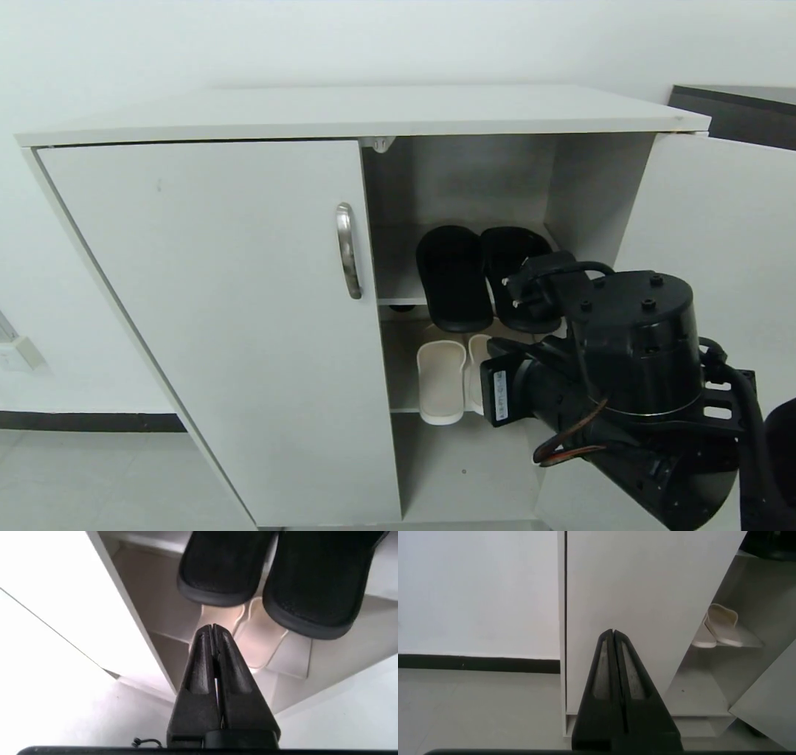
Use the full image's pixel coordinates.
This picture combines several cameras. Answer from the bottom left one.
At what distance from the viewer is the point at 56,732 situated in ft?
2.092

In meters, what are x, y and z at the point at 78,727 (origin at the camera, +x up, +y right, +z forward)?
(-0.274, -0.378, 0.635)

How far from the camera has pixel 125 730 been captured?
24.30 inches

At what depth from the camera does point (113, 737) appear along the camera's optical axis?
0.615 metres

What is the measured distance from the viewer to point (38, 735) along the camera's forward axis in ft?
2.104

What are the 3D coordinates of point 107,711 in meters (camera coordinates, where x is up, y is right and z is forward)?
(-0.225, -0.291, 0.644)

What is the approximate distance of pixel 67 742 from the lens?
24.56 inches

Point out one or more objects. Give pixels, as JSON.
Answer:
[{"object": "black slippers", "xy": [227, 562]}]

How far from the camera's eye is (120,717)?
63.3 cm

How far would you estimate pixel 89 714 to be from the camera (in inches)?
25.51

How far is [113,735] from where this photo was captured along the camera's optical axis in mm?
617
